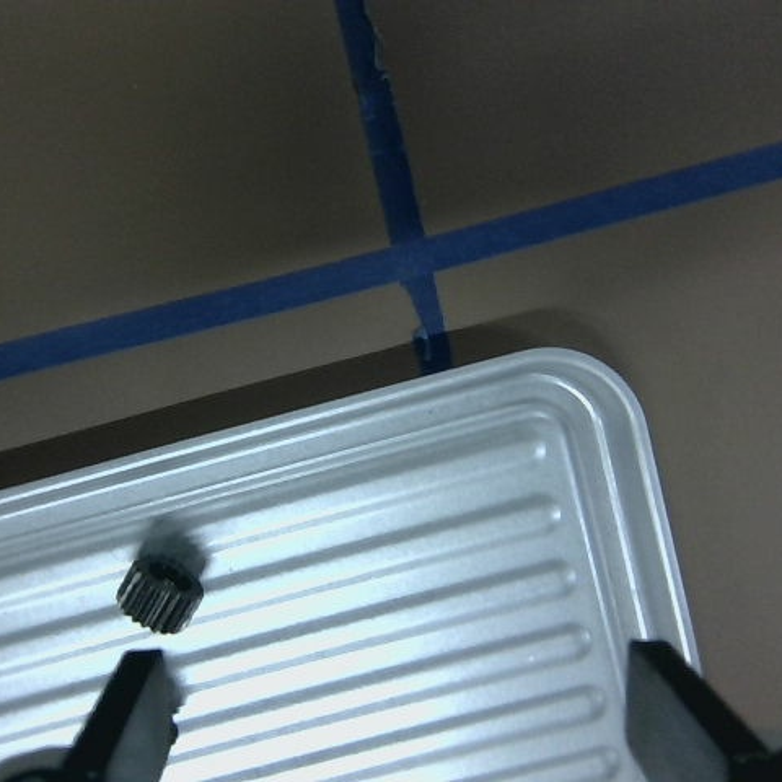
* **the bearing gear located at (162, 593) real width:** 2 cm.
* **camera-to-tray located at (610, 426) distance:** 21 cm.
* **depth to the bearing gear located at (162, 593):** 21 cm.
